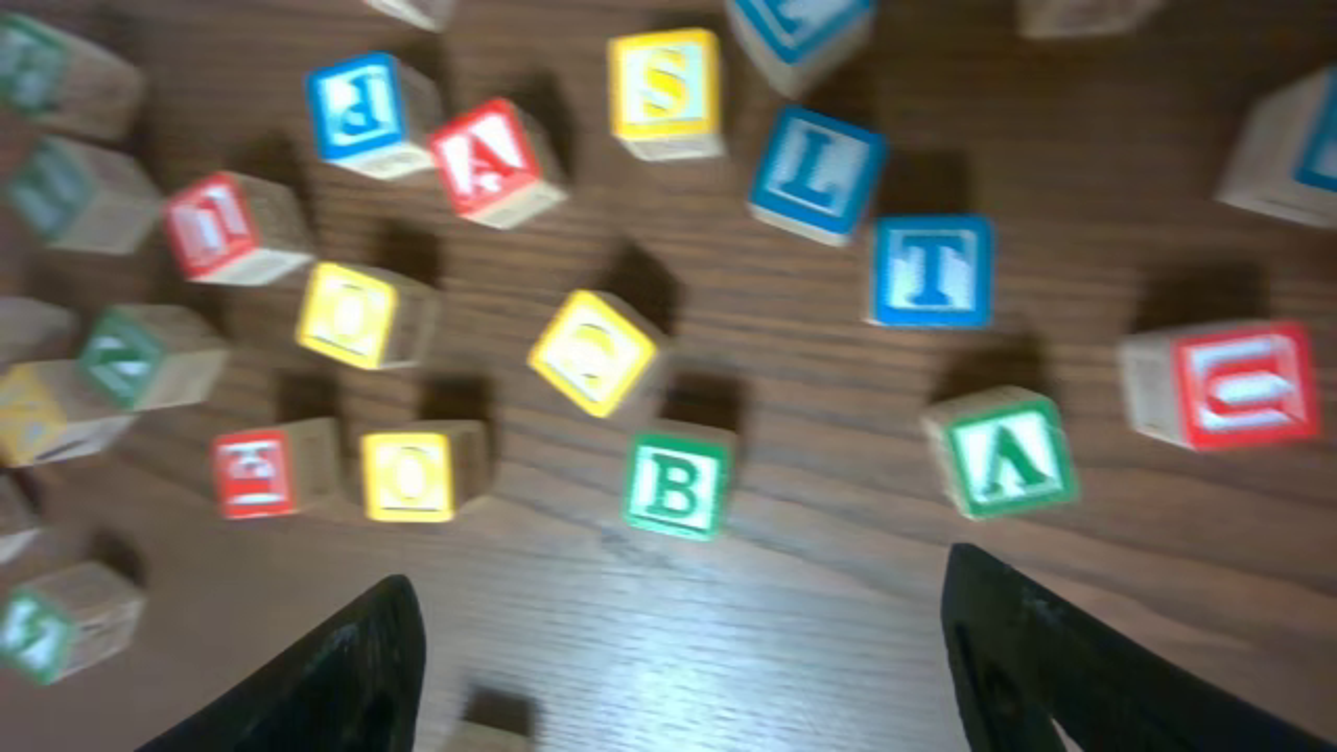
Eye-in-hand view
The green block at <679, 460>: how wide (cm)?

Around 3.1cm across.

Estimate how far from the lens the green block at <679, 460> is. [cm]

It's roughly 20.6cm from the lens.

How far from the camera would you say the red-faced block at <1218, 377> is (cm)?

I'd estimate 17.6cm.

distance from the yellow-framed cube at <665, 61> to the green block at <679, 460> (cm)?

About 11.8cm, straight-line.

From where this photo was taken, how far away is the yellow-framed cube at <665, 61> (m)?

I'd estimate 0.198m.

